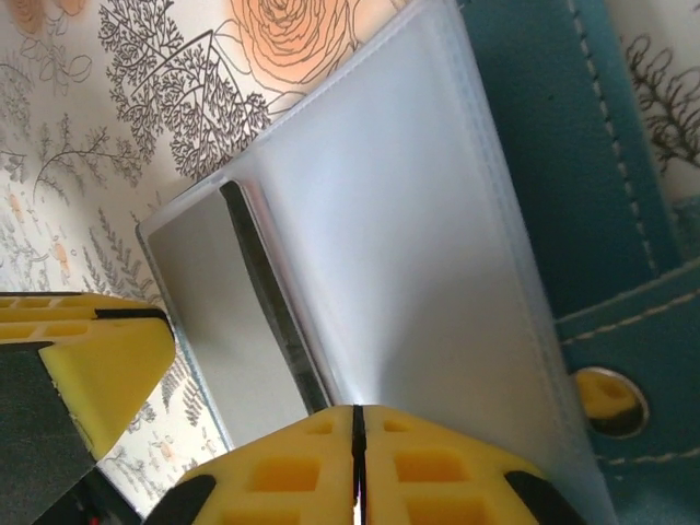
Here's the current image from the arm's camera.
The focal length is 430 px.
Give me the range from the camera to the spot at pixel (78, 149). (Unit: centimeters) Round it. 18 cm
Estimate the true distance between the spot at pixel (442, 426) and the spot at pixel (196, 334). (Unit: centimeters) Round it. 9 cm
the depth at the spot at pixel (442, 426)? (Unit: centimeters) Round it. 8 cm
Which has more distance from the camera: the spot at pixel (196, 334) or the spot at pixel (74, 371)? The spot at pixel (196, 334)
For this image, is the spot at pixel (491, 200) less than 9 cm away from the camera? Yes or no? Yes
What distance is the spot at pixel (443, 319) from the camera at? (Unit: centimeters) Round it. 8 cm
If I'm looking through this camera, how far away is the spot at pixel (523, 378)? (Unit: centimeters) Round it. 7 cm
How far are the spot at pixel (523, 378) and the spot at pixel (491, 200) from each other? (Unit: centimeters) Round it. 3 cm
